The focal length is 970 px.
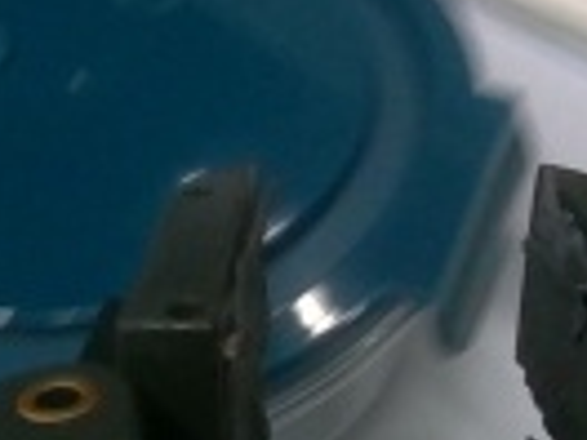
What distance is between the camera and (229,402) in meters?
0.08

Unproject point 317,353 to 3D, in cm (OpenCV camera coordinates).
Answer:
(0.4, 1.9, 14.0)

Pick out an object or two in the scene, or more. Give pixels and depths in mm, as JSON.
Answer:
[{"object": "dark blue clip lid", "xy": [28, 148], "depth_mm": 178}]

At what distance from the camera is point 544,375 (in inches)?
3.83

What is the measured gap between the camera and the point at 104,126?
0.18 metres

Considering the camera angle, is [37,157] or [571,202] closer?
[571,202]

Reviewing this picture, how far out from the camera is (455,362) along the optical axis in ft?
0.72

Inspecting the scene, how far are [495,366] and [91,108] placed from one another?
4.13 inches

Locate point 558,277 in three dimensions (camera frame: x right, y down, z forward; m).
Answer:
(0.026, 0.006, 0.095)

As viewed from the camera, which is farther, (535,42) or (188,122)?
(535,42)

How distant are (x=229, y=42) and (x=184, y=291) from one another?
119 millimetres

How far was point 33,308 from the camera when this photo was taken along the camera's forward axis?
0.15 m

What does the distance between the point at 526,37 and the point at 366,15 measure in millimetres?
107

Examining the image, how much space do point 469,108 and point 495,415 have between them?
2.84 inches

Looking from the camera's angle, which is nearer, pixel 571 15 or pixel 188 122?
pixel 188 122

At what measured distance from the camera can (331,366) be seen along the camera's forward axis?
140mm

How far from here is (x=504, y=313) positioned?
22.5cm

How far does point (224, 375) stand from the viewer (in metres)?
0.08
